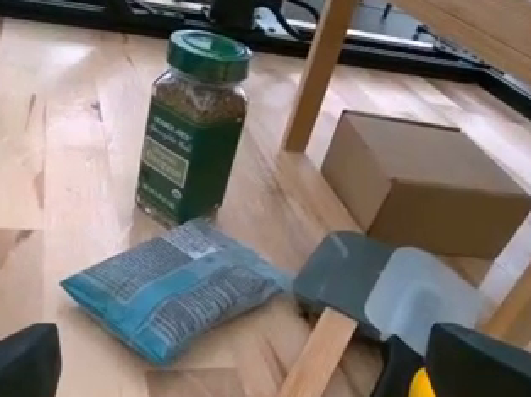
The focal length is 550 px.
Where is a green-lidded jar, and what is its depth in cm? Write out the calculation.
Location: (195, 122)
Opposite edges: (147, 120), (238, 136)
Apparent size = √((238 − 147)² + (136 − 120)²) = 92 px
True size ≈ 5.2 cm
Distance from the camera = focal length × true size / apparent size = 550 × 5.2 / 92 = 31.1 cm
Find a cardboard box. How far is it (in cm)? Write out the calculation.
Location: (428, 195)
Opposite edges: (324, 165), (529, 209)
Apparent size = √((529 − 324)² + (209 − 165)²) = 210 px
True size ≈ 13.9 cm
Distance from the camera = focal length × true size / apparent size = 550 × 13.9 / 210 = 36.4 cm
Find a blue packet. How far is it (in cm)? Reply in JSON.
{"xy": [164, 291], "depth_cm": 25.6}
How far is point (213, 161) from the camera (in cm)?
31.5
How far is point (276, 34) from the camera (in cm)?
65.9
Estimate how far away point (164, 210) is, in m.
0.329
